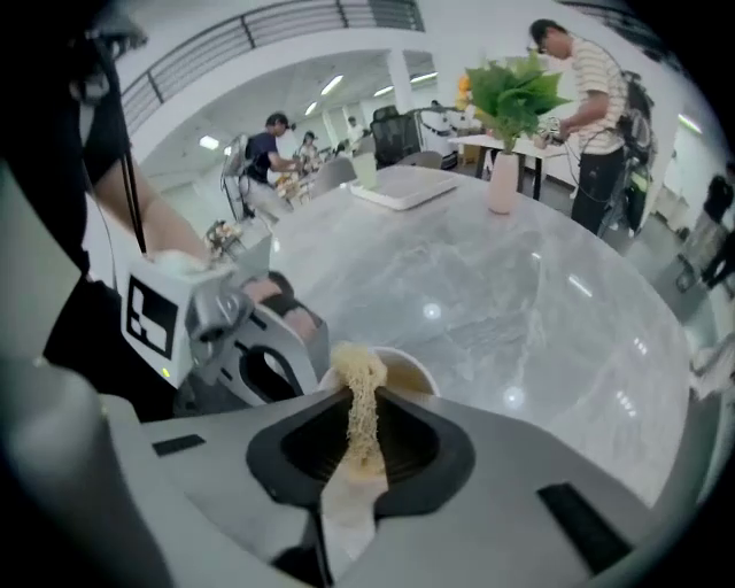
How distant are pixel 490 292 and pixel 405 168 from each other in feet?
2.051

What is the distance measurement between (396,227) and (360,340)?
0.255 meters

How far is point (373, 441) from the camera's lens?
94mm

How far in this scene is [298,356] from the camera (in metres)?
0.116

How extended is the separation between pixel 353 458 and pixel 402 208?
0.452 meters

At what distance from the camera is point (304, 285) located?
329 millimetres

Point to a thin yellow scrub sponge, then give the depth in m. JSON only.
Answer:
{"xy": [362, 396], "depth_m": 0.094}

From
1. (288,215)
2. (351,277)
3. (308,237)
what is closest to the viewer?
(351,277)

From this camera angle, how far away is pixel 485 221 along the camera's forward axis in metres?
0.293

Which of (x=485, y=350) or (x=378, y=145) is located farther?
(x=378, y=145)

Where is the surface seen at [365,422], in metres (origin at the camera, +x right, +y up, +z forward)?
(-0.001, -0.076, 0.094)

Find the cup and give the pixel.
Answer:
(412, 371)

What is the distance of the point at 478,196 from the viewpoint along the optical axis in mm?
352

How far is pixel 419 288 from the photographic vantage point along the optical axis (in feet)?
0.802

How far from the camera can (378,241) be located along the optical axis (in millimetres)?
342

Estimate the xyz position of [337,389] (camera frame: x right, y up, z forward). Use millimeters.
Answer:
(-18, -54, 96)

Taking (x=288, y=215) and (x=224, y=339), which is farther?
(x=288, y=215)

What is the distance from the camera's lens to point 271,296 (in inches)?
5.56

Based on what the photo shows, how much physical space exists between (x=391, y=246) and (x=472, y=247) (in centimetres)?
14.7
